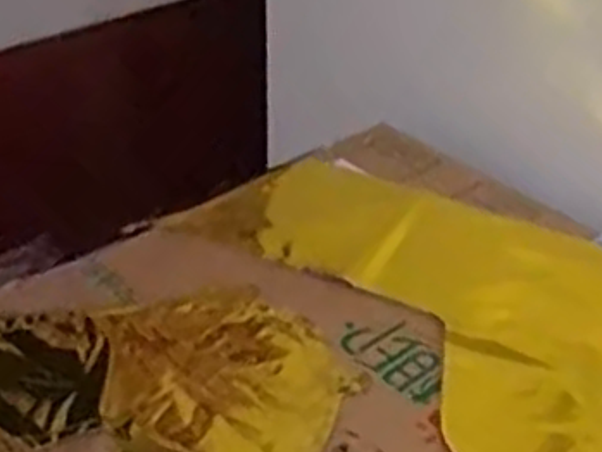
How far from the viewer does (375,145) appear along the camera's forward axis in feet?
2.75

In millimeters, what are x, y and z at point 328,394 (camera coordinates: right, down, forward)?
(16, 94, 603)

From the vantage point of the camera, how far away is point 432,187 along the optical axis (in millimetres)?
784

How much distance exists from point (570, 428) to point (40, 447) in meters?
0.28

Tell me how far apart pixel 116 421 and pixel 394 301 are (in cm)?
19.1

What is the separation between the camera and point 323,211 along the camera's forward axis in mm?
754

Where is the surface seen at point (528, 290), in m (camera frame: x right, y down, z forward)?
(0.145, 0.041, 0.677)

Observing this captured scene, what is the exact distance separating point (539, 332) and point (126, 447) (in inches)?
9.95

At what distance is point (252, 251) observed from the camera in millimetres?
718

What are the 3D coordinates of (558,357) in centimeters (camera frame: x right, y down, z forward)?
(15.0, 7.7, 62.4)

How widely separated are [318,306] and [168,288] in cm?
9.6

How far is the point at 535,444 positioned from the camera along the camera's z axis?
1.855 ft

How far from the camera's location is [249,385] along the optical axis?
0.61m

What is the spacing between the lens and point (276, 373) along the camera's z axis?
62.0cm

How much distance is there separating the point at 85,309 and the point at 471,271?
243 mm

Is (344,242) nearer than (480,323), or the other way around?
(480,323)

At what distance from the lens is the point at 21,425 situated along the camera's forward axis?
1.907ft

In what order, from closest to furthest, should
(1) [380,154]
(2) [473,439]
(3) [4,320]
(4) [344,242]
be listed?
(2) [473,439] < (3) [4,320] < (4) [344,242] < (1) [380,154]

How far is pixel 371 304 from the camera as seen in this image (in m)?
0.67

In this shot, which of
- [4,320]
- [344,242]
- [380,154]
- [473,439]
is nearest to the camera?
[473,439]

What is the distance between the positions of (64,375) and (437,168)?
13.28 inches

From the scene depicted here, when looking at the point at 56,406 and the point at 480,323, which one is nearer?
the point at 56,406

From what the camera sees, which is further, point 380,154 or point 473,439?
point 380,154
